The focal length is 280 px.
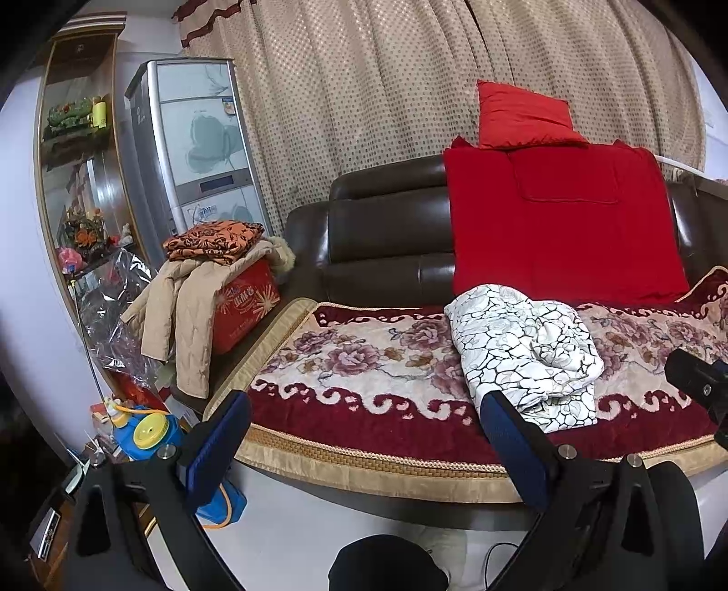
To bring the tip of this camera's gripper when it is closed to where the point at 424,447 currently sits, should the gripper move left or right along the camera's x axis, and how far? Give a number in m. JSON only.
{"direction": "right", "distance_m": 0.102}

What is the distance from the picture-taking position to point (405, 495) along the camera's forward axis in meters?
0.415

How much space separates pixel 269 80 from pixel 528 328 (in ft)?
4.947

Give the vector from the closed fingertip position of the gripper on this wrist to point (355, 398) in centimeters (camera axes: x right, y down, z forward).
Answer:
(-1.3, 13.1, 39.5)

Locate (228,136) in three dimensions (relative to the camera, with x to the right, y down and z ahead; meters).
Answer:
(-0.634, -0.842, 1.028)

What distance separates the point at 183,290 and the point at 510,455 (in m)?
0.735

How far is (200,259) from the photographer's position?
66.0 cm

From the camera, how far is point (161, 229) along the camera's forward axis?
888mm

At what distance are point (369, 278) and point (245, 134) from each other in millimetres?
1002

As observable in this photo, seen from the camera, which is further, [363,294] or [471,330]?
[363,294]

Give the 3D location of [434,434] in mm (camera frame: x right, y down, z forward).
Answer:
(119, 199, 420)

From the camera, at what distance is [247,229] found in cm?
77.8

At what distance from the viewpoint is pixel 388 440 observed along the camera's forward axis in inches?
17.27

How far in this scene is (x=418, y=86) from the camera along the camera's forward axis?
859 mm

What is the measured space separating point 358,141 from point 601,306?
110.1 centimetres

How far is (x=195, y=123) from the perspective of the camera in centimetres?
86.0

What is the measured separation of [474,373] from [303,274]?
798 mm

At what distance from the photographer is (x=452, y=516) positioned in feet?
1.479

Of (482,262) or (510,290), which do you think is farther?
(482,262)

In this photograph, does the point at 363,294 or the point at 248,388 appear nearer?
the point at 248,388

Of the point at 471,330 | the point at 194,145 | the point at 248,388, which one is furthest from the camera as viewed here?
the point at 194,145

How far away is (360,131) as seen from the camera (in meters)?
1.029

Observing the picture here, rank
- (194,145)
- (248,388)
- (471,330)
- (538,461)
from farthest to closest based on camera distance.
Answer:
(194,145) → (248,388) → (471,330) → (538,461)

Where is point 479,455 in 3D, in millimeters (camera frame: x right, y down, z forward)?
(183, 222, 369)

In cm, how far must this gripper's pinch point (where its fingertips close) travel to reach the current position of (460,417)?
36.5

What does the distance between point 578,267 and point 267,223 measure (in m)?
1.334

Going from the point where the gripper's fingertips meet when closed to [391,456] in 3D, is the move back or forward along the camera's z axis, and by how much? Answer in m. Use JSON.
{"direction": "forward", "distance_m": 0.294}
